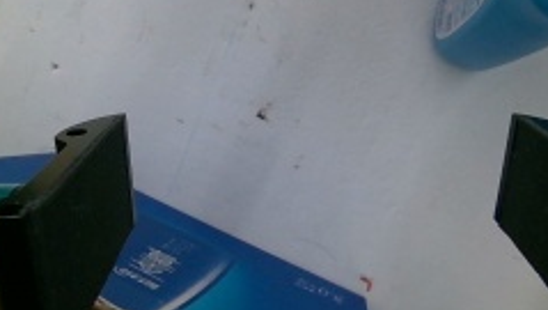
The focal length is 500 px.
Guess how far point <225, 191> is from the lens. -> The camera is 13.8 inches from point <225, 191>.
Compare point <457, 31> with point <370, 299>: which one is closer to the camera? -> The closer one is point <457, 31>.
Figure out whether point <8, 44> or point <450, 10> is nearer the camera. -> Point <450, 10>, I think.
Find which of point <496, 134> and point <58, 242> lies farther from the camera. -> I think point <496, 134>.
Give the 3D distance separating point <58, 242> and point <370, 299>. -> Approximately 11.9 inches.
